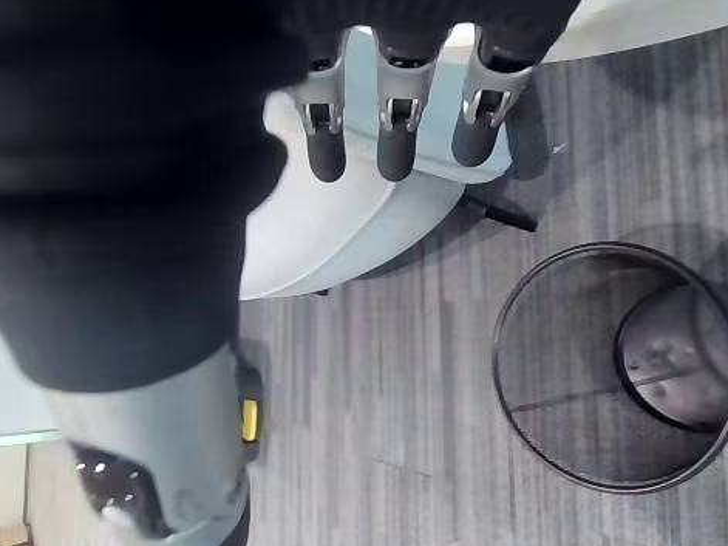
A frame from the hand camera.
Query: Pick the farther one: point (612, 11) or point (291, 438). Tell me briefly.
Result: Of the two, point (612, 11) and point (291, 438), the farther is point (291, 438).
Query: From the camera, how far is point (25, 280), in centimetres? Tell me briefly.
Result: Point (25, 280) lies at roughly 4.6 centimeters from the camera.
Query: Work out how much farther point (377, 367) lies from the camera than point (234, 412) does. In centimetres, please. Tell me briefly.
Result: The depth gap between point (234, 412) and the farther point (377, 367) is 98.2 centimeters.
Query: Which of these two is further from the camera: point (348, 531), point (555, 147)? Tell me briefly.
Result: Out of point (348, 531) and point (555, 147), the one further from the camera is point (348, 531).
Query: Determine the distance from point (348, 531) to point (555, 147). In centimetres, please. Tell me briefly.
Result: In the real scene, point (348, 531) and point (555, 147) are separated by 92.1 centimeters, point to point.
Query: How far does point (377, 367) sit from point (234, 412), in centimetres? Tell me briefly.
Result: Straight-line distance, point (234, 412) to point (377, 367): 100.1 centimeters.
